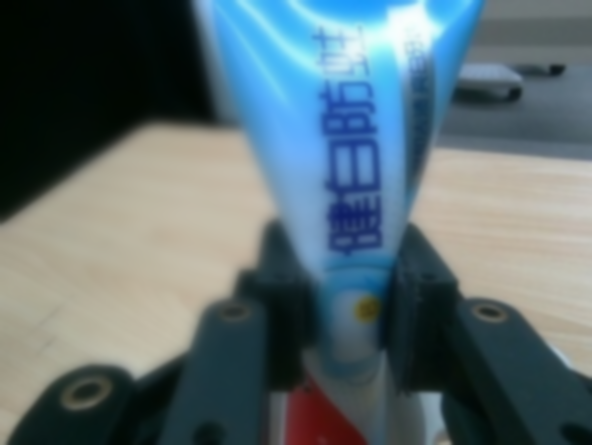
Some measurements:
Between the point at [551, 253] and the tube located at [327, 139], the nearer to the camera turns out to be the tube located at [327, 139].
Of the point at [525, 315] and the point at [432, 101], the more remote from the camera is the point at [525, 315].
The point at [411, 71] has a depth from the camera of 7.4cm.
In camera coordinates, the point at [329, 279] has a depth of 8.1cm.
